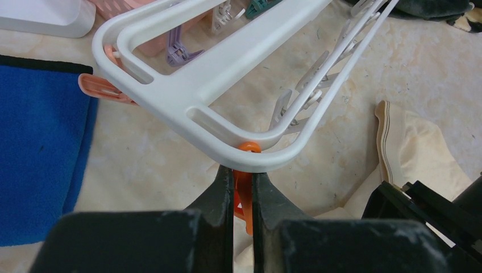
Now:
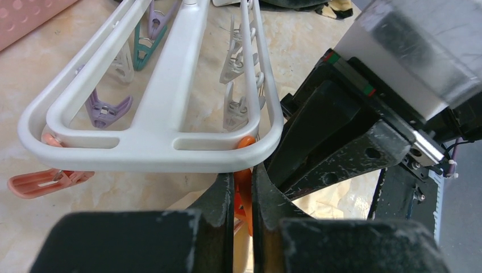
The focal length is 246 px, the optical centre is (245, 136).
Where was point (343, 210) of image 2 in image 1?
hidden
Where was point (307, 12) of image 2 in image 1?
[436, 22]
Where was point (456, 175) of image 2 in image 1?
out of view
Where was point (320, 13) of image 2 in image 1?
[451, 24]
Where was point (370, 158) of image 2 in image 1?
moved
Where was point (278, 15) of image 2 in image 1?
[404, 23]
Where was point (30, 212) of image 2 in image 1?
[178, 186]
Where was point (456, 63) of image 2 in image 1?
out of view
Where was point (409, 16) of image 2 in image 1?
out of view
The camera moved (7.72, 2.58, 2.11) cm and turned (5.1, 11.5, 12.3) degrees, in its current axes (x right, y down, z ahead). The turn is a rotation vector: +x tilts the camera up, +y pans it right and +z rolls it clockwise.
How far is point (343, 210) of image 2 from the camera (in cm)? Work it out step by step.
In image 1: hidden, so can't triangulate
Depth ≈ 33.0 cm
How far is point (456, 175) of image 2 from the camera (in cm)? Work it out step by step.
In image 1: out of view, so can't triangulate
Depth ≈ 47.4 cm
